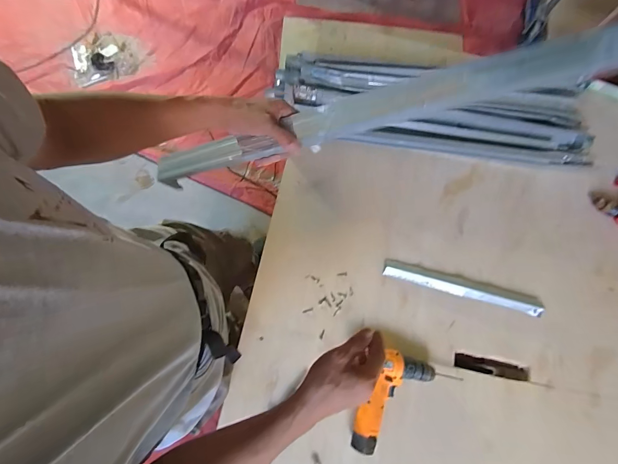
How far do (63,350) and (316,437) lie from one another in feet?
2.014

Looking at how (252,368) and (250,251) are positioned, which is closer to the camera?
(252,368)

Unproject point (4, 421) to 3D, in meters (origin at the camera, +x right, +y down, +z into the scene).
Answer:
(-0.180, 0.112, 0.194)

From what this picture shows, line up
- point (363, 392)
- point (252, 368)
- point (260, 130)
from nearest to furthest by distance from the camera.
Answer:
point (363, 392) → point (260, 130) → point (252, 368)

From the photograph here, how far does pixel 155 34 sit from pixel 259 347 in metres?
1.999

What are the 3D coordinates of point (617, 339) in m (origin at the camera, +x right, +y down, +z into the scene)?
(0.738, 0.256, 0.751)

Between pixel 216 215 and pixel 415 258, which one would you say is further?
pixel 216 215

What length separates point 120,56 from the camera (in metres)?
1.756

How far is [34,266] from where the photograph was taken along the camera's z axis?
8.89 inches

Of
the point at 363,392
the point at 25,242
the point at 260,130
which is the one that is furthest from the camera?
the point at 260,130

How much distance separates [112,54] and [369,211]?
1.804 m

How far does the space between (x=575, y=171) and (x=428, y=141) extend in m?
0.429

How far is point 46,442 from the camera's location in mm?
210

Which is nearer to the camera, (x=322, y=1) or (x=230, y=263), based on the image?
(x=230, y=263)

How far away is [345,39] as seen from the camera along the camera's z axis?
913 mm

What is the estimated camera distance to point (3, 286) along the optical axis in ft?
0.674

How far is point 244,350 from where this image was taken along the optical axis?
0.709 metres

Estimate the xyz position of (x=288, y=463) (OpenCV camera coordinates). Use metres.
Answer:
(-0.041, 0.477, 0.667)

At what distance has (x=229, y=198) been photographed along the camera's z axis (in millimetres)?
1604

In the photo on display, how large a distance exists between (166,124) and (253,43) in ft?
5.554

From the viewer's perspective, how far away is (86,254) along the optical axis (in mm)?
268

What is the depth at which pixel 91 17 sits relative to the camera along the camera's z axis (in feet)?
5.880

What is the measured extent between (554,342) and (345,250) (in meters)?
0.537
